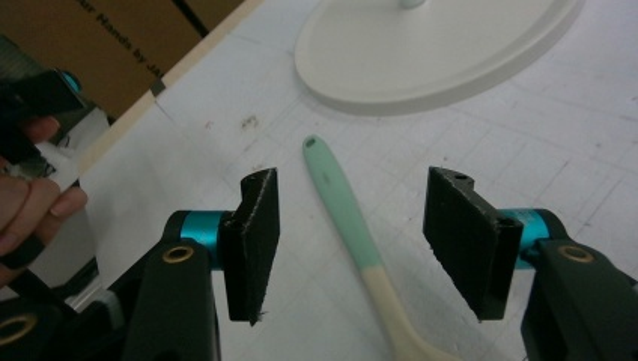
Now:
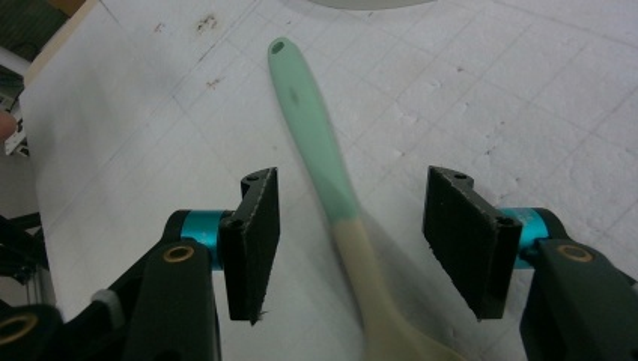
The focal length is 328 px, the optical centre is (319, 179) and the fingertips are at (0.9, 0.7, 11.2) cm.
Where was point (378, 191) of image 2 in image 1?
[393, 246]
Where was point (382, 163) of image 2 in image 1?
[395, 225]
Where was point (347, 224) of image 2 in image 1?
[372, 270]
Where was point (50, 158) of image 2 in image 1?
[110, 230]
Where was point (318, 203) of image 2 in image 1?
[348, 257]
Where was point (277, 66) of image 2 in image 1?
[311, 156]
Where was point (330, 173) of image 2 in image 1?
[357, 234]
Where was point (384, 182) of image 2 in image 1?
[397, 239]
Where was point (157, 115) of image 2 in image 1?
[209, 193]
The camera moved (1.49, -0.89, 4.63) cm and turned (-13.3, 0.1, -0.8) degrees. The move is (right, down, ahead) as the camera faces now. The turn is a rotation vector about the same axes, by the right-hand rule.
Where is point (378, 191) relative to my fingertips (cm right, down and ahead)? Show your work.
In image 1: (393, 246)
Lens distortion: small
Without the rotation = (393, 246) rotated by (13.3, -0.1, 0.8) degrees = (391, 170)
Parallax in y = 170 - 191 = -21 px
Pixels from centre = 170 - 179 = -9 px
Depth = (focal length · move down - pixels from centre · move ahead) / parallax = (328 · (-0.89) - (-9) · 4.63) / (-21) = (-291.92 - (-41.67)) / (-21) = -250.25 / (-21) = 11.9 cm
Right of the camera = (x - centre x) · depth / focal length = (378 - 319) · 11.9 / 328 = 2.1 cm
Down from the camera = (y - centre y) · depth / focal length = (191 - 179) · 11.9 / 328 = 0.4 cm
From the fingertips = (right, down, depth) - fingertips = (2.1, 0.4, 11.9) - (0.9, 0.7, 11.2) = (1.2, -0.3, 0.7) cm
Is that point where the fingertips would close? maybe
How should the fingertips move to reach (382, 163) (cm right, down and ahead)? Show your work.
In image 1: (395, 225)
Lens distortion: small
Without the rotation = (395, 225) rotated by (13.3, -0.1, 0.8) degrees = (394, 150)
Parallax in y = 150 - 163 = -13 px
Pixels from centre = 150 - 179 = -29 px
Depth = (focal length · move down - pixels from centre · move ahead) / parallax = (328 · (-0.89) - (-29) · 4.63) / (-13) = (-291.92 - (-134.27)) / (-13) = -157.65 / (-13) = 12.1 cm
Right of the camera = (x - centre x) · depth / focal length = (382 - 319) · 12.1 / 328 = 2.3 cm
Down from the camera = (y - centre y) · depth / focal length = (163 - 179) · 12.1 / 328 = -0.6 cm
From the fingertips = (right, down, depth) - fingertips = (2.3, -0.6, 12.1) - (0.9, 0.7, 11.2) = (1.4, -1.3, 0.9) cm
Is that point where the fingertips would close? maybe
